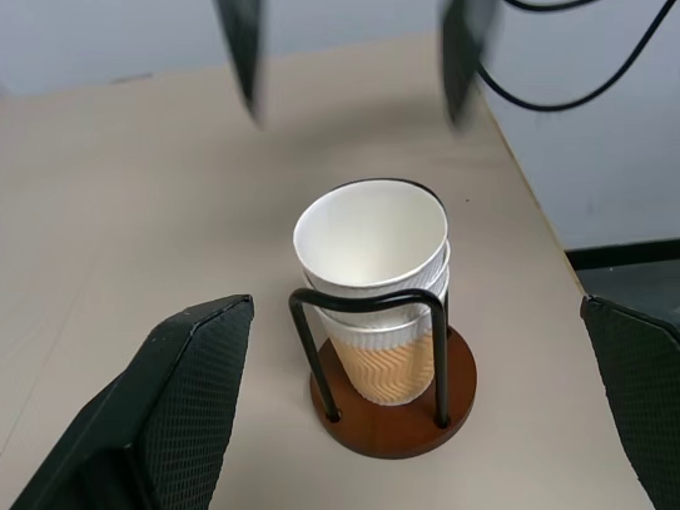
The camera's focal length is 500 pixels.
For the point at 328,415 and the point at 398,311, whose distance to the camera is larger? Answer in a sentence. For the point at 328,415 versus the point at 398,311, the deeper object is the point at 328,415.
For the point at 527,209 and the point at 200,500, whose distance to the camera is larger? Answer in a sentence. For the point at 527,209 versus the point at 200,500, the deeper object is the point at 527,209.
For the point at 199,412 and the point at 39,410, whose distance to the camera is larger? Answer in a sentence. For the point at 199,412 versus the point at 39,410, the deeper object is the point at 39,410.
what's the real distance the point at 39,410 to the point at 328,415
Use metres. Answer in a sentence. The estimated distance from the point at 328,415 to the point at 39,410 is 0.204 m.
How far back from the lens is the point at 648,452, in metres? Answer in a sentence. The z-distance from the camera to the point at 648,452 is 0.076 m.
